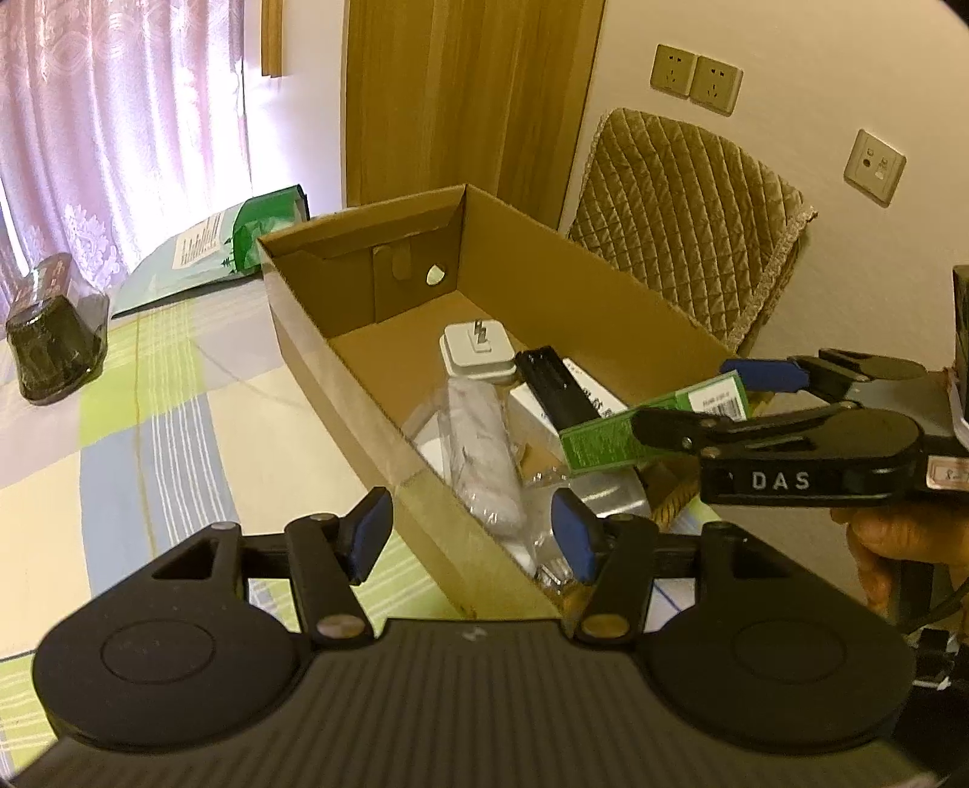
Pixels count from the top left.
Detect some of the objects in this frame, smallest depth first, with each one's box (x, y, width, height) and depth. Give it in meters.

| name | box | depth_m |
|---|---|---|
| white plastic-wrapped item | [439, 378, 87, 161] | 0.290 |
| white plastic-wrapped item | [403, 388, 134, 189] | 0.323 |
| white square plastic device | [440, 320, 76, 63] | 0.387 |
| brown cardboard box | [262, 186, 465, 432] | 0.415 |
| beige wall socket | [690, 56, 53, 59] | 0.533 |
| beige wall socket | [650, 44, 47, 52] | 0.581 |
| quilted chair cover | [569, 109, 247, 246] | 0.643 |

